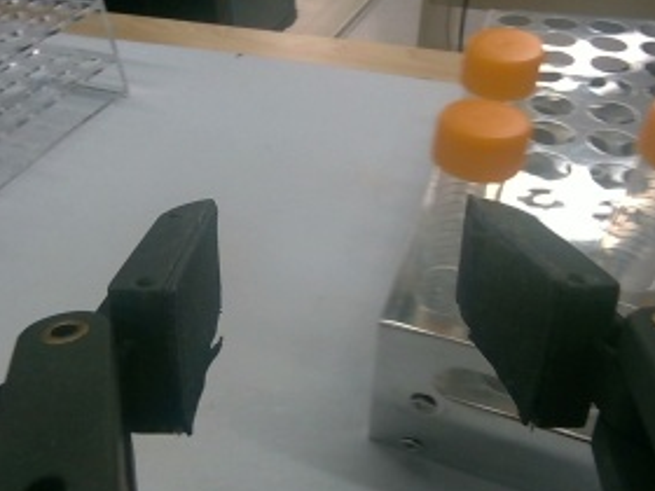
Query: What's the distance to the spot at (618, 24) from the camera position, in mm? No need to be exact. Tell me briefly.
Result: In camera coordinates, the spot at (618, 24) has a depth of 282 mm.
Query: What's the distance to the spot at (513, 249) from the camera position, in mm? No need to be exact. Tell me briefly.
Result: In camera coordinates, the spot at (513, 249) has a depth of 87 mm.
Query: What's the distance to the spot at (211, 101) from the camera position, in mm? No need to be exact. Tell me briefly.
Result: In camera coordinates, the spot at (211, 101) has a depth of 375 mm.
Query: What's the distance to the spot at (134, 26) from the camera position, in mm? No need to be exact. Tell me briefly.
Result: In camera coordinates, the spot at (134, 26) has a depth of 534 mm.
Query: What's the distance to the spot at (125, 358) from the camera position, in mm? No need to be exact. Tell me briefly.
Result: In camera coordinates, the spot at (125, 358) has a depth of 75 mm.
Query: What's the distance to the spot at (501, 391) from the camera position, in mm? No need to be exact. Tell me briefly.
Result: In camera coordinates, the spot at (501, 391) has a depth of 144 mm.
